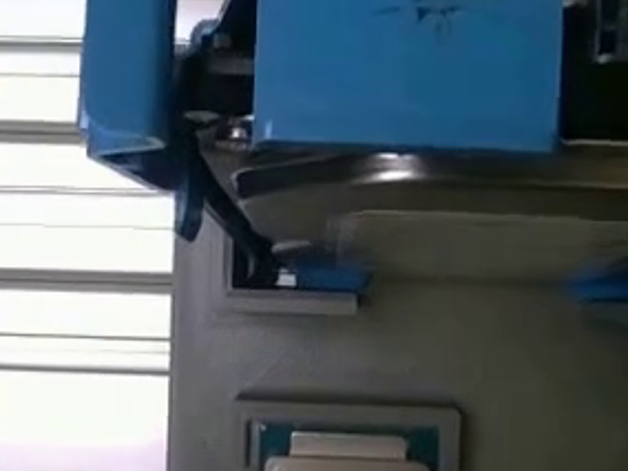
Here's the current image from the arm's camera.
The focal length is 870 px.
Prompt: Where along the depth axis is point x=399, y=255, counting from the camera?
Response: The camera is 17 centimeters from point x=399, y=255.

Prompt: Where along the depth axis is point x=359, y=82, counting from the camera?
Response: The camera is 7 centimeters from point x=359, y=82.

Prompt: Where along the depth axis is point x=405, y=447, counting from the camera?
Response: The camera is 21 centimeters from point x=405, y=447.

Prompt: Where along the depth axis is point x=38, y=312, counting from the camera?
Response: The camera is 24 centimeters from point x=38, y=312.

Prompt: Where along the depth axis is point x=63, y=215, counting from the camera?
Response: The camera is 24 centimeters from point x=63, y=215.

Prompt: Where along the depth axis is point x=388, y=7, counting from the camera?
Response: The camera is 8 centimeters from point x=388, y=7.

